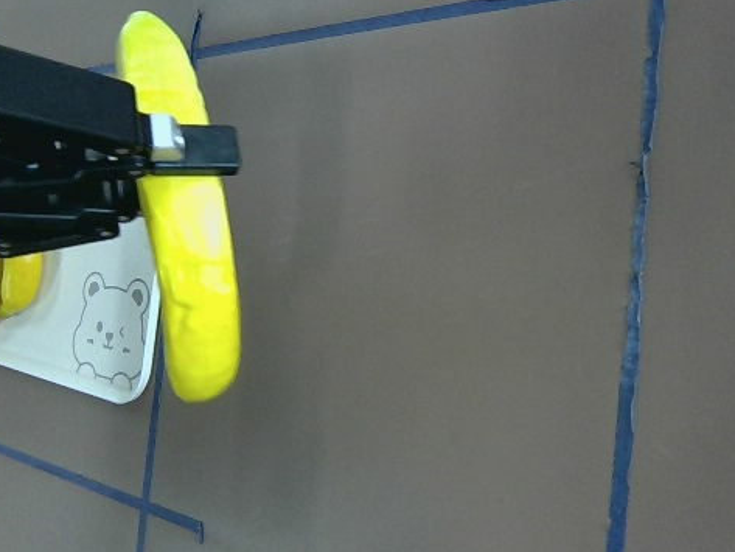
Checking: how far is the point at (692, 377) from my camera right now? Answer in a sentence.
Seen from the camera, the point at (692, 377) lies at a depth of 38.2 cm.
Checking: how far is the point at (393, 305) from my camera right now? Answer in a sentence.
Seen from the camera, the point at (393, 305) lies at a depth of 49.6 cm.
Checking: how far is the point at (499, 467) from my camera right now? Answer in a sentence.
Seen from the camera, the point at (499, 467) lies at a depth of 44.4 cm.
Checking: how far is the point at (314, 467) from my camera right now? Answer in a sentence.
Seen from the camera, the point at (314, 467) lies at a depth of 52.9 cm.
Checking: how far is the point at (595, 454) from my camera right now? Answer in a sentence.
Seen from the camera, the point at (595, 454) lies at a depth of 41.0 cm.
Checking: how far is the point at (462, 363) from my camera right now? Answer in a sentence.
Seen from the camera, the point at (462, 363) lies at a depth of 46.3 cm.
